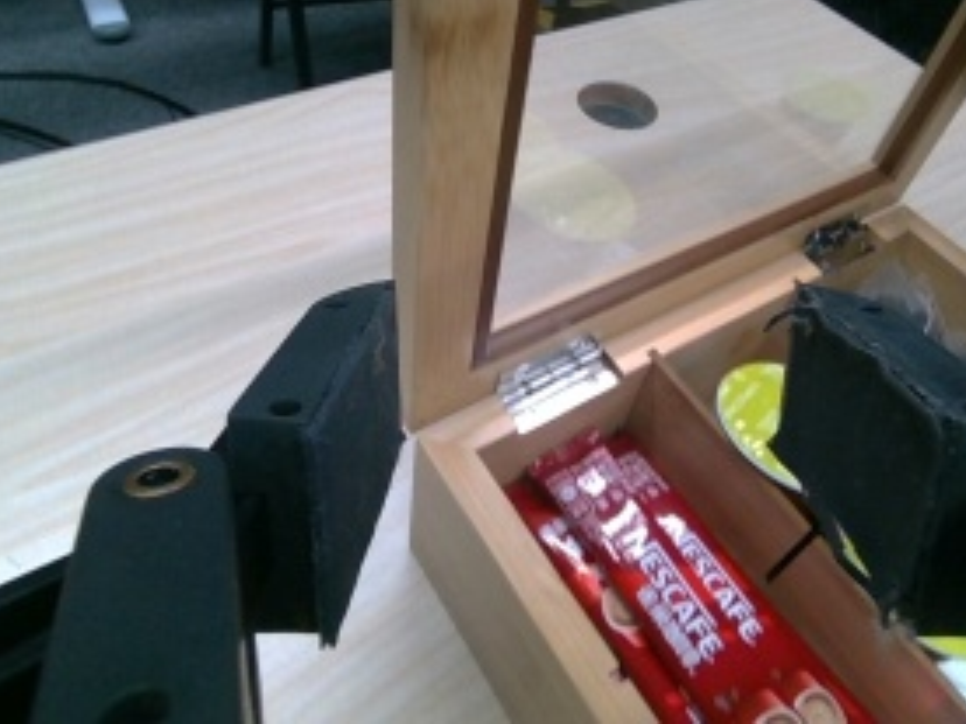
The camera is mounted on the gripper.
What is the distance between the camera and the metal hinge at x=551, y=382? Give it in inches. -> Somewhere near 9.0 in.
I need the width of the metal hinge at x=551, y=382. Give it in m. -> 0.018 m, roughly.
